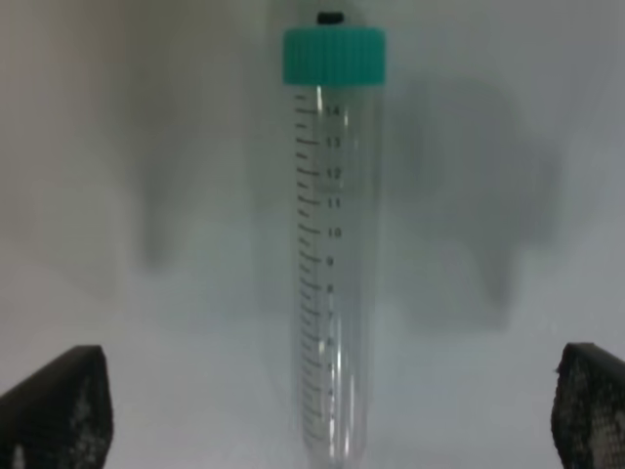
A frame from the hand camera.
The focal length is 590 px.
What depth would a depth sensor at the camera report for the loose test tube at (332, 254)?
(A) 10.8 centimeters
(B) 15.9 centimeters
(B)
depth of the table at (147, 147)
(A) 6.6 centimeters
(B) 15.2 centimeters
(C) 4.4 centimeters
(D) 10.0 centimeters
(B)
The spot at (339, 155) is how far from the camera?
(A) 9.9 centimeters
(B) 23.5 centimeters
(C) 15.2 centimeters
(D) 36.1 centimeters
(C)
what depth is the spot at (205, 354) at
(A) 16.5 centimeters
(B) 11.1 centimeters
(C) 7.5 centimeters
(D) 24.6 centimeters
(A)
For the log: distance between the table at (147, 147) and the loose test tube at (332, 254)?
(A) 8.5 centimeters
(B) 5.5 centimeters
(B)
